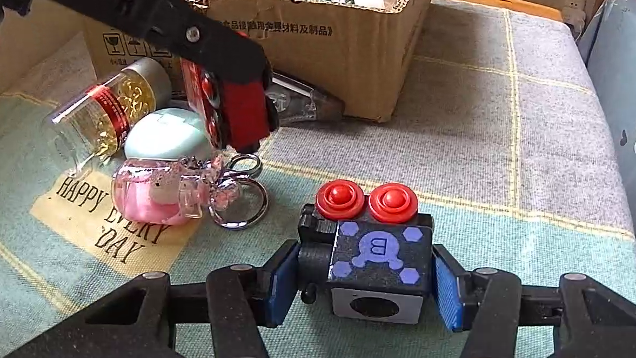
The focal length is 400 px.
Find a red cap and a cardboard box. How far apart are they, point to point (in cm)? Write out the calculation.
Red cap: at (392, 201), depth ≈ 14.1 cm
Cardboard box: at (356, 52), depth ≈ 21.8 cm
Gap across the image ≈ 7.5 cm
Depth gap = 21.8 − 14.1 = 7.7 cm
Total distance = √(gap across the image² + depth gap²) = √(7.5² + 7.7²) = 10.7 cm
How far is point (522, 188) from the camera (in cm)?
21.4
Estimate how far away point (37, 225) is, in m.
0.178
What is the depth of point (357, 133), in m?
0.246
